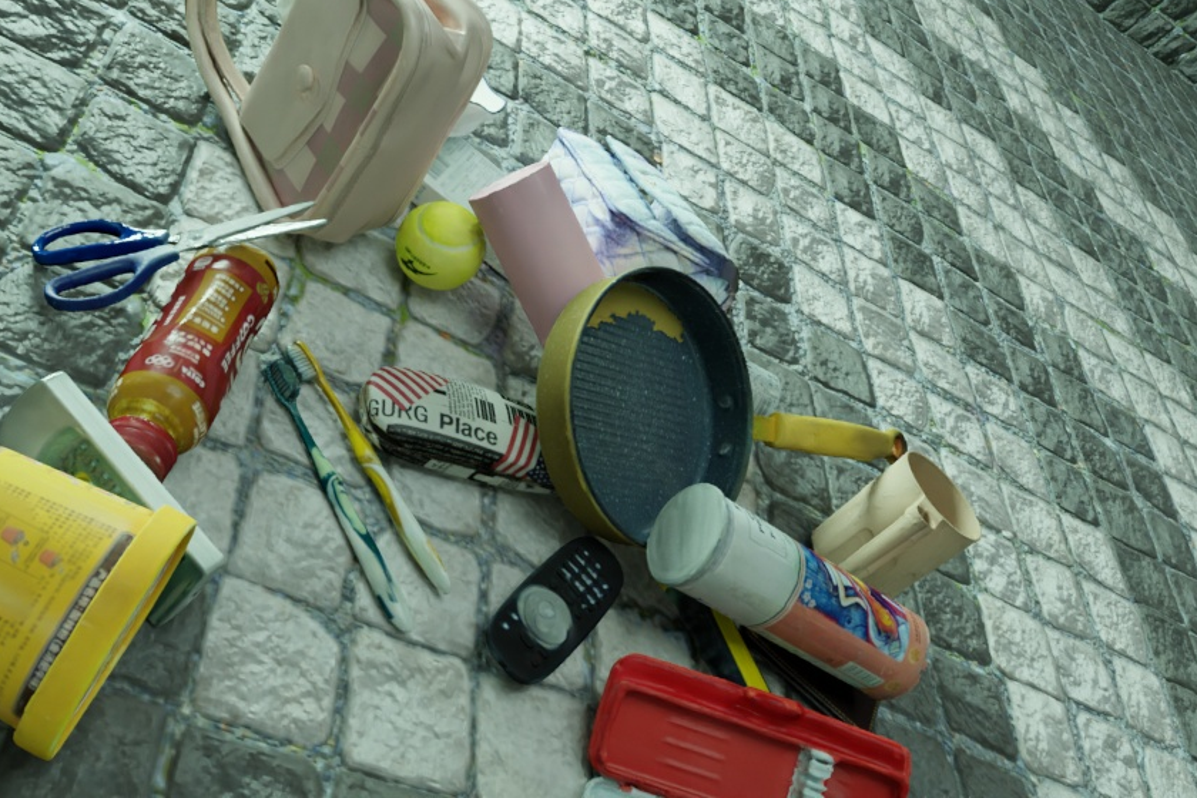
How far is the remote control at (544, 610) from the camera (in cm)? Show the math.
Edges: (612, 553), (498, 668)
Physical span parallel to the image plane ≈ 10.2 cm
Apparent span = √((612 - 498)² + (668 - 553)²) = 162 px
Focal length ≈ 1310 px
Depth = focal length · physical span / apparent span = 1310 · 10.2 / 162 = 82.5 cm
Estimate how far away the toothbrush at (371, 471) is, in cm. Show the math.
Edges: (293, 342), (447, 592)
Physical span parallel to the image plane ≈ 18.2 cm
Apparent span = √((447 - 293)² + (592 - 342)²) = 294 px
Depth = focal length · physical span / apparent span = 1310 · 18.2 / 294 = 81.1 cm
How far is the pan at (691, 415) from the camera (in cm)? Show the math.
Edges: (592, 534), (897, 431)
Physical span parallel to the image plane ≈ 23.6 cm
Apparent span = √((897 - 592)² + (534 - 431)²) = 322 px
Depth = focal length · physical span / apparent span = 1310 · 23.6 / 322 = 96.0 cm
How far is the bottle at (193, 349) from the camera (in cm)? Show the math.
Edges: (252, 246), (137, 455)
Physical span parallel to the image plane ≈ 13.7 cm
Apparent span = √((252 - 137)² + (455 - 246)²) = 239 px
Depth = focal length · physical span / apparent span = 1310 · 13.7 / 239 = 75.1 cm
